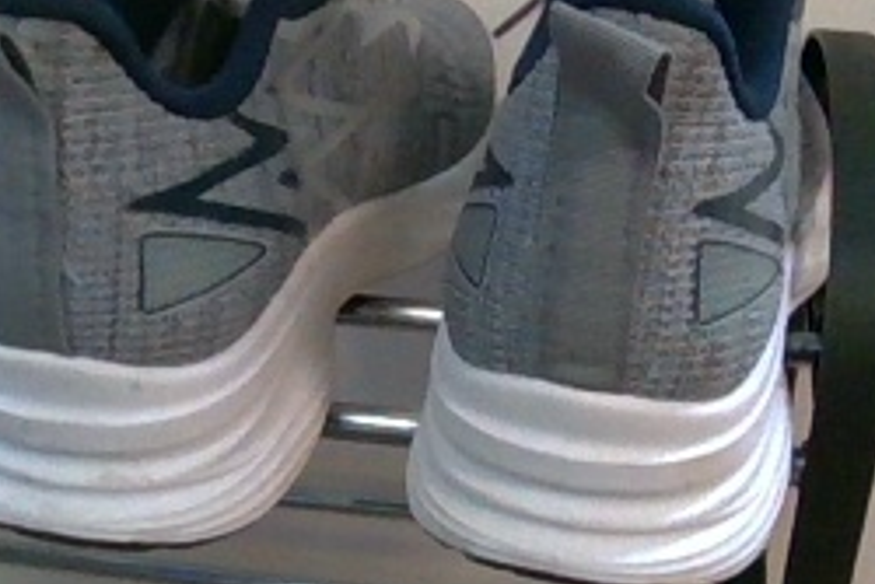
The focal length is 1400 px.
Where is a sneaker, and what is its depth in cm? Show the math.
Pixel: (600, 442)
Edge pixels: (455, 224), (793, 257)
Apparent size = sqrt((793 - 455)^2 + (257 - 224)^2) = 340 px
Real size ≈ 6.9 cm
Depth = focal length * real size / apparent size = 1400 * 6.9 / 340 = 28.4 cm
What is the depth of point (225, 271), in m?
0.306
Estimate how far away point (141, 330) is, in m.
0.301
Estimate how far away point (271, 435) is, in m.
0.328
